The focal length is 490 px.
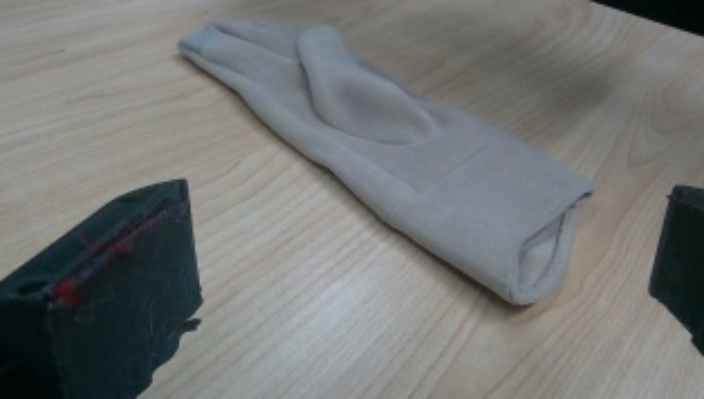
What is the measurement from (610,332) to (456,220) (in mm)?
67

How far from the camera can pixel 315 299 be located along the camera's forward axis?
162 millimetres

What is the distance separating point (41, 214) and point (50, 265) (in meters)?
0.143

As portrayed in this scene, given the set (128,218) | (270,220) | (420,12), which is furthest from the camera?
(420,12)

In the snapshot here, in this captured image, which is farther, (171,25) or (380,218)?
(171,25)

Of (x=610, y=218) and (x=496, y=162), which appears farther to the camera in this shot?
(x=496, y=162)

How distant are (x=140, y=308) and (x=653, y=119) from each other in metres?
0.290

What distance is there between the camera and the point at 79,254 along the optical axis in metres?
0.066

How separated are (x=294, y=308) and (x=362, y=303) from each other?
0.86 inches

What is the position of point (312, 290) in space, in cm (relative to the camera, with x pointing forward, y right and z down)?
(16.4, -1.3, 3.0)

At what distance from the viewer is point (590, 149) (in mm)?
242

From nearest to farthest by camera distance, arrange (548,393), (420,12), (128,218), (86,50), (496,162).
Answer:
(128,218), (548,393), (496,162), (86,50), (420,12)

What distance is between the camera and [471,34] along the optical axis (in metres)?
0.345

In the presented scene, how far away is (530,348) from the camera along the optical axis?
152 mm

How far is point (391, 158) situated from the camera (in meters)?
0.224

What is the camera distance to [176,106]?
0.809 feet

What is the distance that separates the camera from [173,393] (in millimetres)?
136

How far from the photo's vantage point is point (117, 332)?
0.228 feet

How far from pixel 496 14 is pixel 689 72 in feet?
0.479

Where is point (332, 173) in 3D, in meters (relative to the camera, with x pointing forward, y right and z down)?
(0.214, -0.008, -0.011)

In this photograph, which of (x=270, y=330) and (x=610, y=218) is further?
(x=610, y=218)

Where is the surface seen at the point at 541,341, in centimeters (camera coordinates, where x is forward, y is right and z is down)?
(15.4, 6.1, 4.6)

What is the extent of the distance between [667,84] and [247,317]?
0.305m
